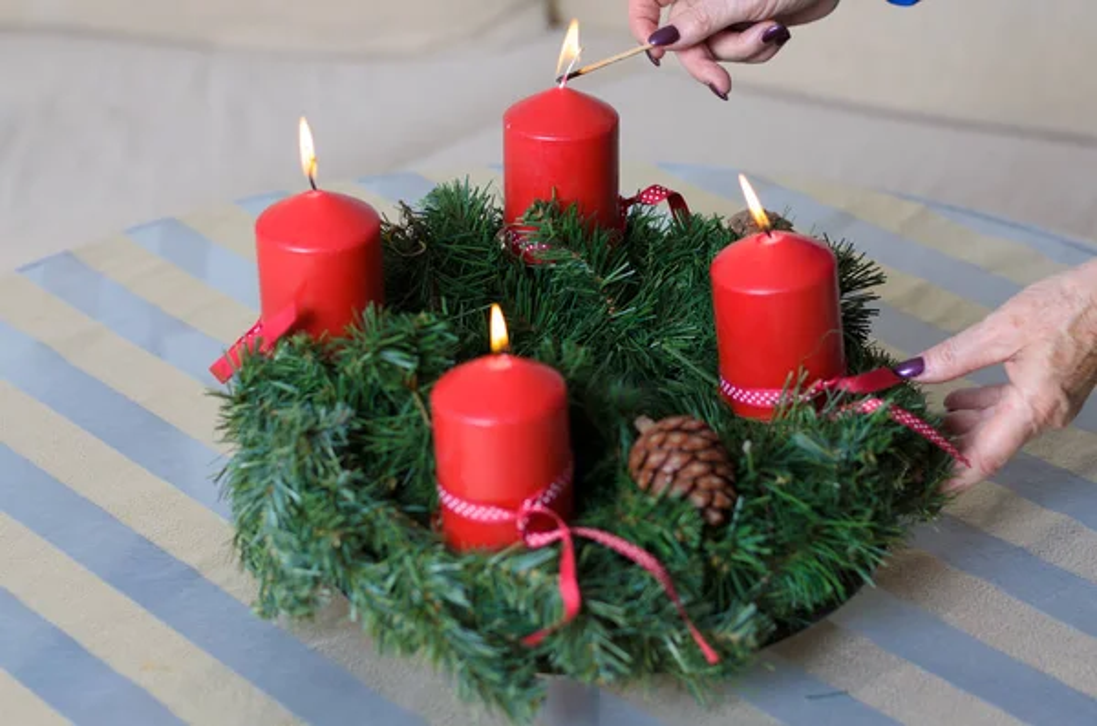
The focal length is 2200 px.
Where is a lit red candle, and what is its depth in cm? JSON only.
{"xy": [313, 264], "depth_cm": 103.8}
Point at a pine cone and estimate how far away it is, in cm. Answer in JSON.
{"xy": [684, 465], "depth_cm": 95.9}
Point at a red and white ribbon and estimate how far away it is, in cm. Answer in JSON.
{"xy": [567, 549], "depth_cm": 93.0}
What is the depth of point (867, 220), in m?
1.459
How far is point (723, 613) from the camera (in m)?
0.953
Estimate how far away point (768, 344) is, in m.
1.046
